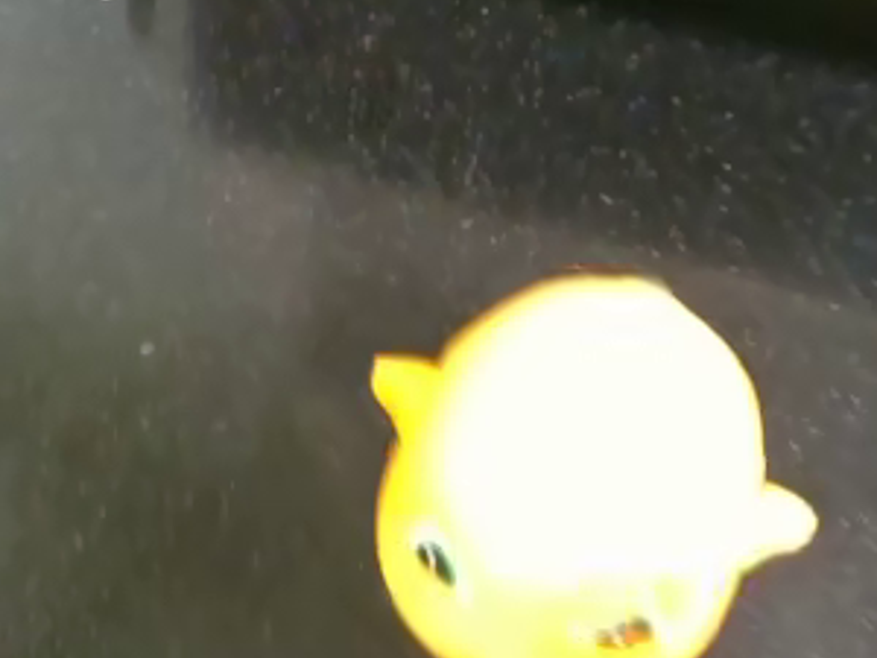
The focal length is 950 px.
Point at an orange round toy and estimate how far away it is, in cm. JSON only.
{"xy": [583, 507], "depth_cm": 13.5}
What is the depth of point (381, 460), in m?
0.284
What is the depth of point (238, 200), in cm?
32.5
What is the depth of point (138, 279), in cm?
31.8
